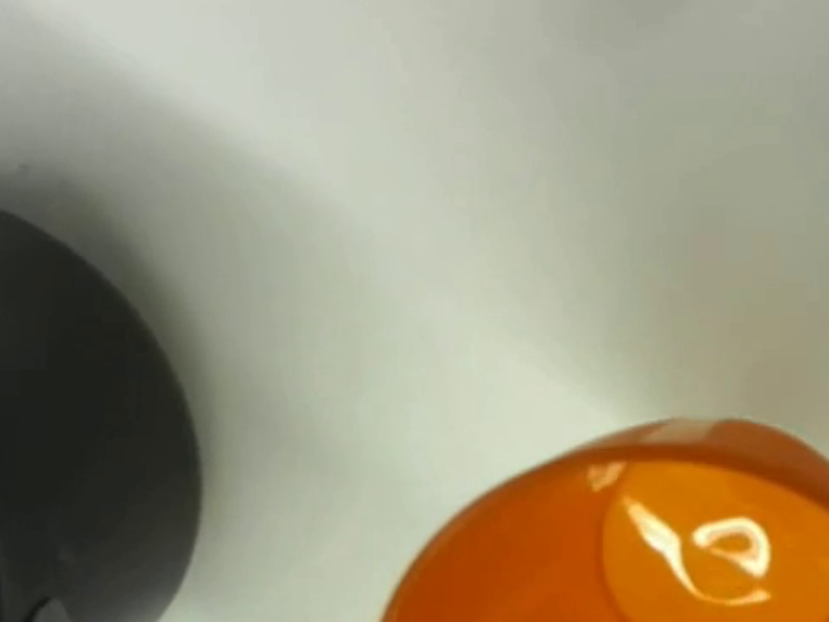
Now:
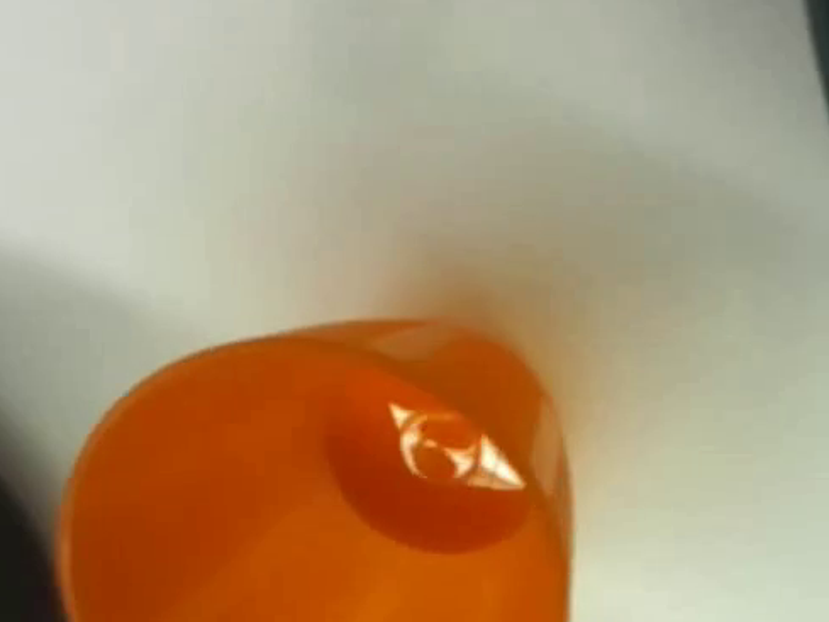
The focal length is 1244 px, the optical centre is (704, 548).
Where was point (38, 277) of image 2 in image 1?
[241, 158]
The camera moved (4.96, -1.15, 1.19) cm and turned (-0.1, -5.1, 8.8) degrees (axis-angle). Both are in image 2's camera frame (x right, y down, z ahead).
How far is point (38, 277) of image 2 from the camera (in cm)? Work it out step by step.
Same point in image 1: (241, 158)
Lens distortion: small
Without the rotation = (241, 158) rotated by (0.1, 5.1, -8.8) degrees = (311, 232)
Parallax in x = 311 − 38 = 273 px
Pixels from centre = 311 − 704 = -393 px
Depth = (focal length × move right − pixels from centre × move ahead) ÷ parallax = (1244 × 4.96 − (-393) × 1.19) ÷ 273 = (6170.24 − (-467.67)) ÷ 273 = 6637.91 ÷ 273 = 24.3 cm
